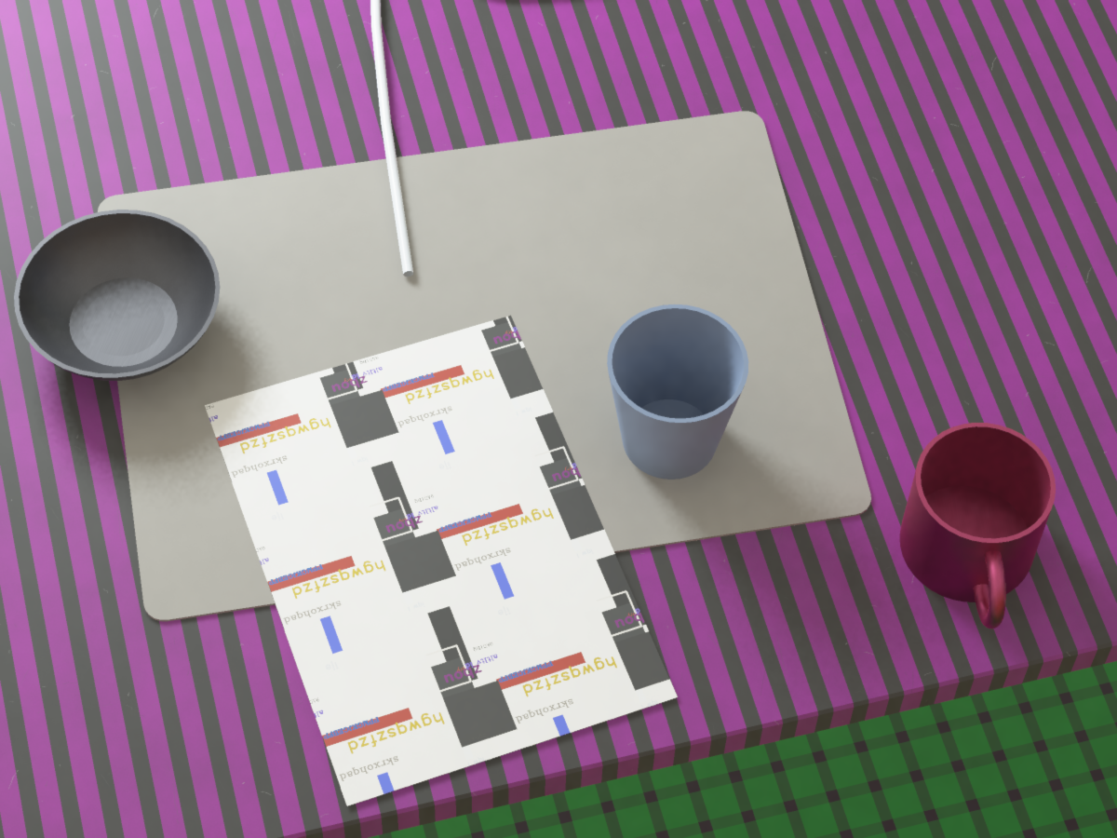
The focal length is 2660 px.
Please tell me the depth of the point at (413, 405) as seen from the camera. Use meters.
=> 1.72 meters.
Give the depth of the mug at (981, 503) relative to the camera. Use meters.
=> 1.69 meters.
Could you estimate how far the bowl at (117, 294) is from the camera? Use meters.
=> 1.76 meters.
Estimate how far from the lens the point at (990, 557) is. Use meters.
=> 1.59 meters.
